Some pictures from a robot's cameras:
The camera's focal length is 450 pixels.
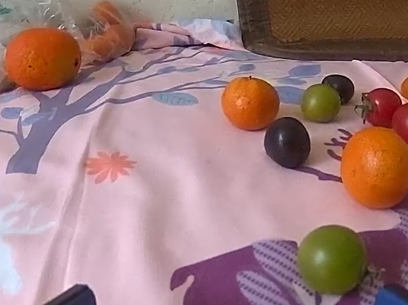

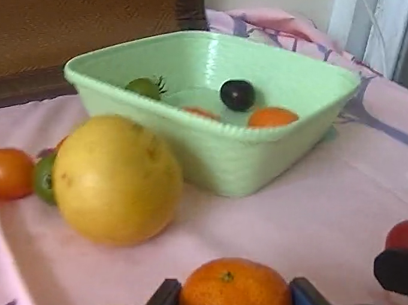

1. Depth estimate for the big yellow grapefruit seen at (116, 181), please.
Depth: 7.3 inches.
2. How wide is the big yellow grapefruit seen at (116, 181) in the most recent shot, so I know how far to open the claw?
That'd be about 2.5 inches.
